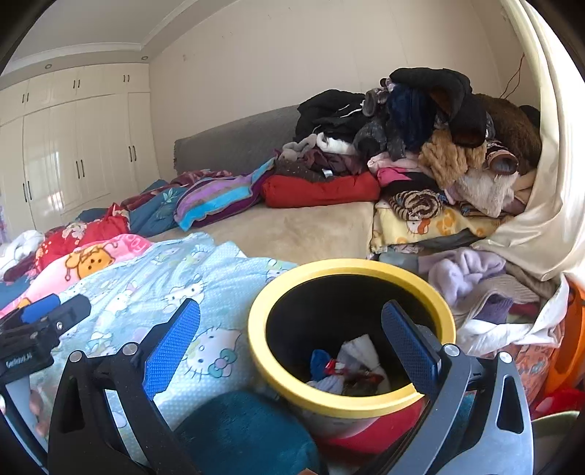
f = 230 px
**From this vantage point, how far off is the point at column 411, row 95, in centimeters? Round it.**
The camera is 67 cm from the point at column 411, row 95.

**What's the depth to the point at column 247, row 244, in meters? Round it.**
Estimated at 0.63 m.

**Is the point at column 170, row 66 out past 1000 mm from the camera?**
Yes.

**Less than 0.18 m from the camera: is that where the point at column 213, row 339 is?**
No.

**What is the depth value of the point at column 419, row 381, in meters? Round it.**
Its depth is about 0.06 m.

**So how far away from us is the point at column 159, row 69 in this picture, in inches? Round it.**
Estimated at 80 in.

